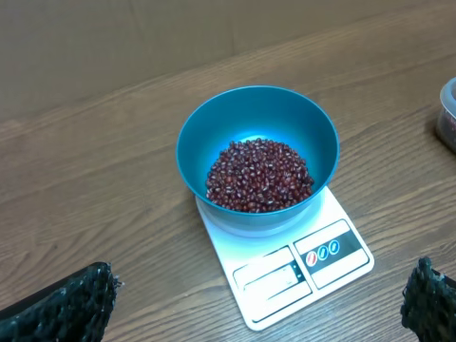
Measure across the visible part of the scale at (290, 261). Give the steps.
Actual size ≈ 15.1 cm
Opposite edges: (222, 266), (345, 214)
Apparent size = √((345 − 222)² + (266 − 214)²) = 134 px
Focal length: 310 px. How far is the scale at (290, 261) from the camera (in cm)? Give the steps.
Distance = focal length × actual size ÷ apparent size = 310 × 15.1 ÷ 134 = 34.9 cm
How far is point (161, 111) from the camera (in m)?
0.492
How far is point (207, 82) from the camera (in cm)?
53.0
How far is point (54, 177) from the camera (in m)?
0.425
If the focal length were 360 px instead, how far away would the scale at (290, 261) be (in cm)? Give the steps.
Distance = focal length × actual size ÷ apparent size = 360 × 15.1 ÷ 134 = 40.6 cm
